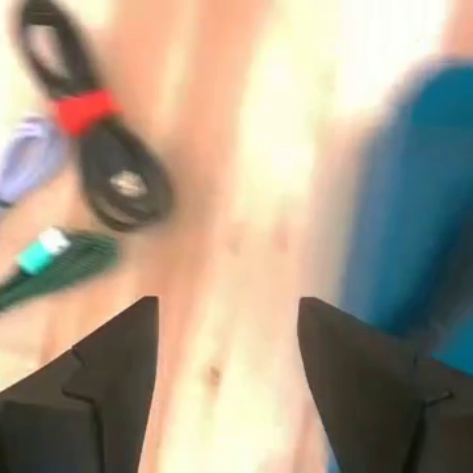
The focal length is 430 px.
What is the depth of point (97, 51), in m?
0.238
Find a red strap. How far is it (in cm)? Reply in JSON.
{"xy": [84, 109], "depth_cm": 21.5}
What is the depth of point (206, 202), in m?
0.236
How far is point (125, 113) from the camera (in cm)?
23.8
